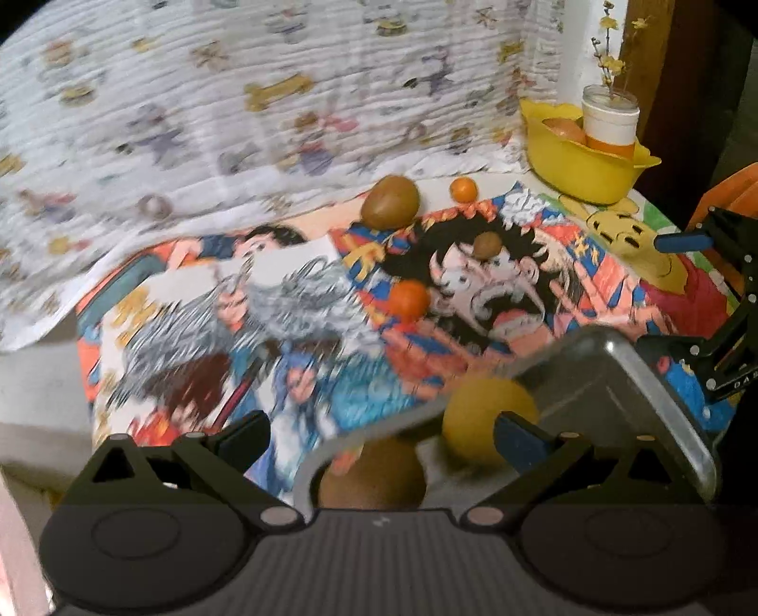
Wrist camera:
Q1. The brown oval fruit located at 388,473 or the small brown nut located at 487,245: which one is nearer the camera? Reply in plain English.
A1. Of the two, the brown oval fruit located at 388,473 and the small brown nut located at 487,245, the one nearest the camera is the brown oval fruit.

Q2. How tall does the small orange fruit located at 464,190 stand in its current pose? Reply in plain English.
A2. The small orange fruit located at 464,190 stands 2.5 cm high.

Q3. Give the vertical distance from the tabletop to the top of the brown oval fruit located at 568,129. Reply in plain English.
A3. Measured up from the tabletop, the highest point of the brown oval fruit located at 568,129 is at 10.7 cm.

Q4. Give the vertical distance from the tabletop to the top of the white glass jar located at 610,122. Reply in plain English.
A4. Measured up from the tabletop, the highest point of the white glass jar located at 610,122 is at 16.9 cm.

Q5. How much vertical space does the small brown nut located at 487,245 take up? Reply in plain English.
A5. The small brown nut located at 487,245 rises 2.5 cm from the tabletop.

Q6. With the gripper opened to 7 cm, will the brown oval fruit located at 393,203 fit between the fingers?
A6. Yes

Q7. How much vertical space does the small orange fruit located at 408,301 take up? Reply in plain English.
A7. The small orange fruit located at 408,301 rises 2.5 cm from the tabletop.

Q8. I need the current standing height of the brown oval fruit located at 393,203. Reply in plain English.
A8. In this pose, the height of the brown oval fruit located at 393,203 is 4.8 cm.

